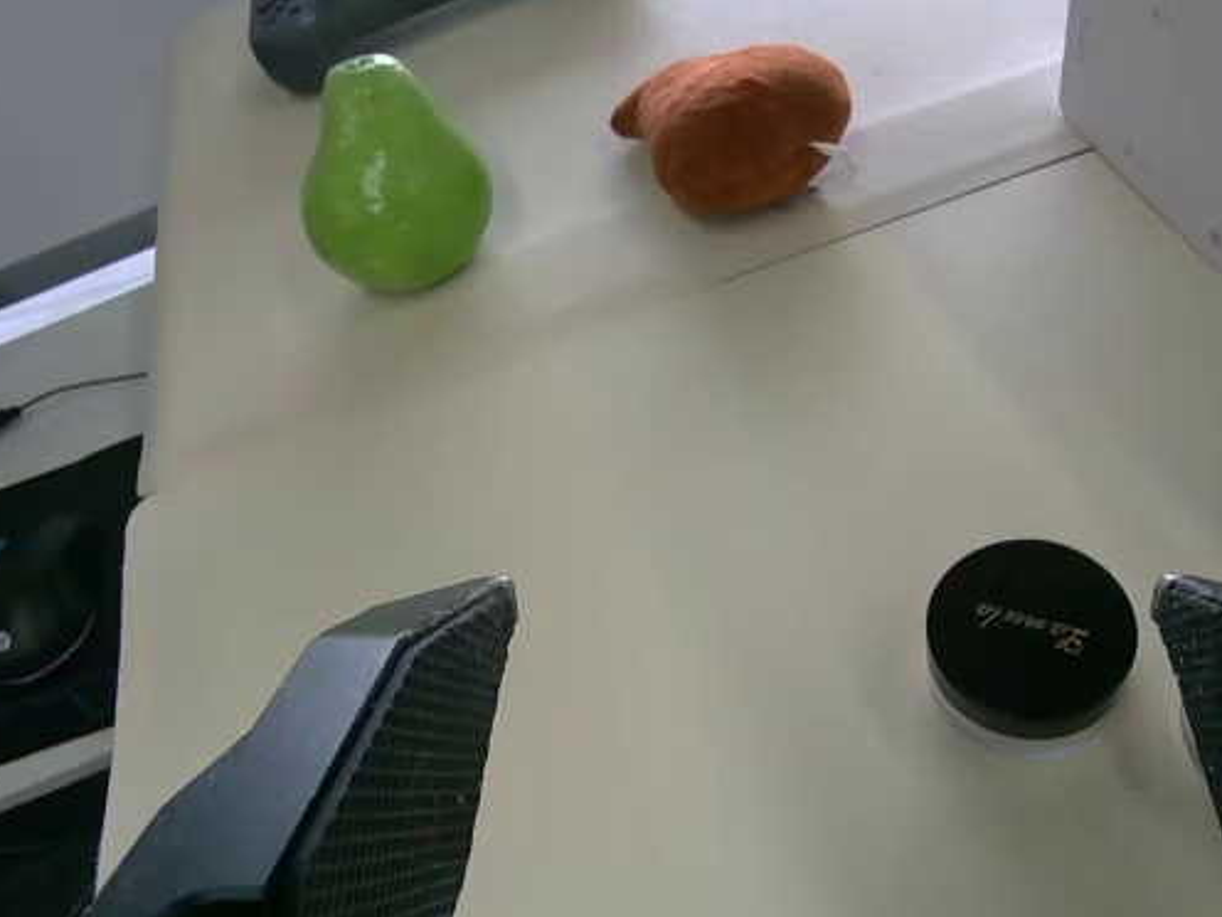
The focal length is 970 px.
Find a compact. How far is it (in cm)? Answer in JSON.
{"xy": [1031, 634], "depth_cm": 24.5}
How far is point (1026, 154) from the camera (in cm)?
39.3
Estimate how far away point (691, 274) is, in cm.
38.7
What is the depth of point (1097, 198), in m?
0.371
